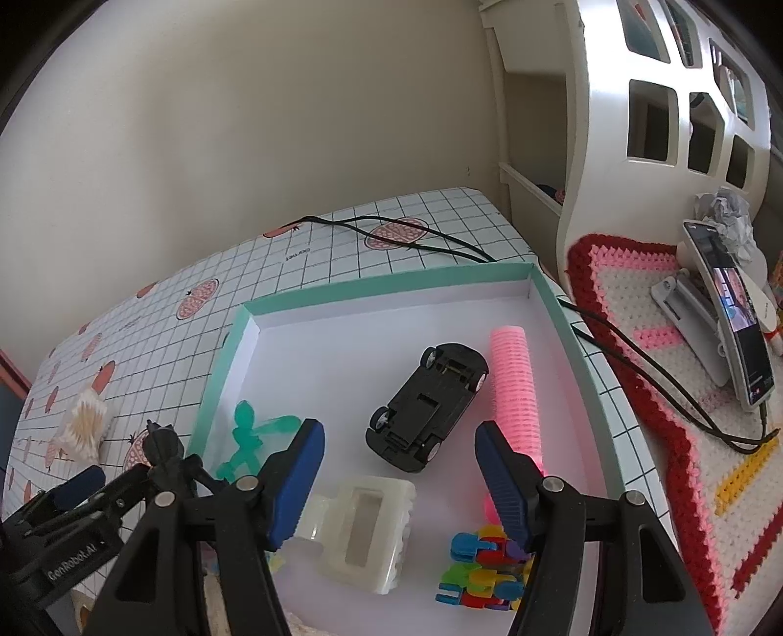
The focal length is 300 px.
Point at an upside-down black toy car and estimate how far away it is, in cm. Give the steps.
Pixel: (426, 406)
Edges: (402, 386), (457, 424)
Apparent size = √((457 − 402)² + (424 − 386)²) = 67 px
Actual size ≈ 3.4 cm
Distance from the camera = focal length × actual size / apparent size = 300 × 3.4 / 67 = 15.2 cm
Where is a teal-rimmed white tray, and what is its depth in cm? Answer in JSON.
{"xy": [392, 282], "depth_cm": 21.4}
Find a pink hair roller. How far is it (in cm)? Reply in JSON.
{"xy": [514, 387], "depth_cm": 14.1}
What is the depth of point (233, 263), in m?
0.351
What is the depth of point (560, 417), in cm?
14.8
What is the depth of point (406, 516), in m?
0.108
